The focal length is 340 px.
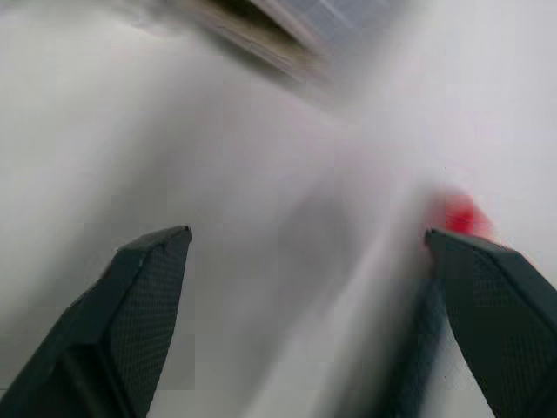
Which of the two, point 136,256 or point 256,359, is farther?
point 256,359

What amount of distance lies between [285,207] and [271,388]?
7.0cm

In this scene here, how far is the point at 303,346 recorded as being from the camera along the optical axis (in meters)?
0.127

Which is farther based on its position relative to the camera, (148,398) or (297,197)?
(297,197)

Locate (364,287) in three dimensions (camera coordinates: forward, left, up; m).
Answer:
(0.137, -0.036, -0.032)

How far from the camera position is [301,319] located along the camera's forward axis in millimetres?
131

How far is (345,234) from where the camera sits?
14.6 centimetres

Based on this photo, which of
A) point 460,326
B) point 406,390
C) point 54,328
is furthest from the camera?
point 406,390

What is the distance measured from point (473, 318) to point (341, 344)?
0.060m

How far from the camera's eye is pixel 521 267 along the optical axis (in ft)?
0.227

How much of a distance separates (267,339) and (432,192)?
0.317 ft

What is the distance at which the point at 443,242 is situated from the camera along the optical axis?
3.64 inches

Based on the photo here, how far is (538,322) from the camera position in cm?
6.0

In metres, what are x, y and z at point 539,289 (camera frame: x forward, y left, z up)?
(0.064, -0.050, -0.015)

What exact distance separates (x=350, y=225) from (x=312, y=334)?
48mm

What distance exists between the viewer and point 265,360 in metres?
0.123

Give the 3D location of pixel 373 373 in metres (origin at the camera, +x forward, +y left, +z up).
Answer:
(0.123, -0.036, -0.059)

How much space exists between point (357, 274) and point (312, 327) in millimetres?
28

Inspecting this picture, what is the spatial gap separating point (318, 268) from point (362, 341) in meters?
0.032

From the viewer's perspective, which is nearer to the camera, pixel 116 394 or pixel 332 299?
pixel 116 394

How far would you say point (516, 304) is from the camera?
65mm

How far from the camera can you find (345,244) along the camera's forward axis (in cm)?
14.5

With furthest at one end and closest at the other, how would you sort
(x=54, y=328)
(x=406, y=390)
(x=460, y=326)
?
1. (x=406, y=390)
2. (x=460, y=326)
3. (x=54, y=328)
